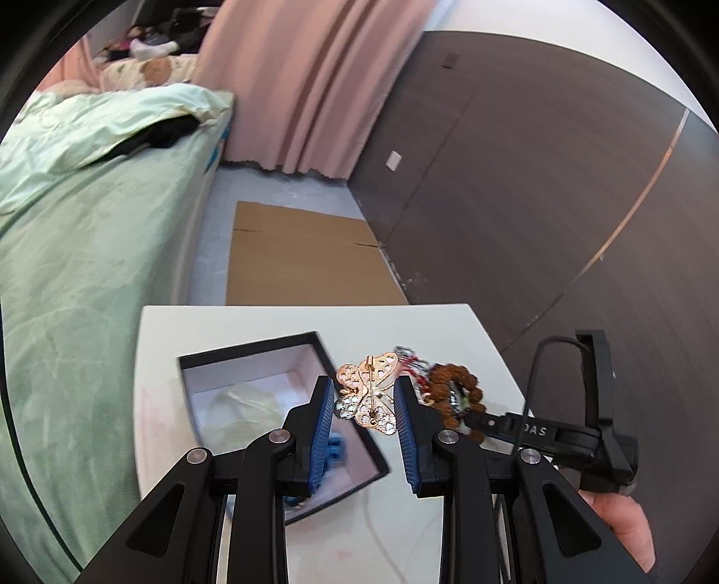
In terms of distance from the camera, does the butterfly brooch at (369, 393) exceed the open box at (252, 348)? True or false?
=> False.
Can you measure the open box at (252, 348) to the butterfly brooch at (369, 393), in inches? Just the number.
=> 3.7
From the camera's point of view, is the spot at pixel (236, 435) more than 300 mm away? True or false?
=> False.
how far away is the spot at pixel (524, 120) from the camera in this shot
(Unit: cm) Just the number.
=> 59.7
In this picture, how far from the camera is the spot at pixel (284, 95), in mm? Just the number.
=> 1024
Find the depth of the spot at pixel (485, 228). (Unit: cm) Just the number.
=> 77.8
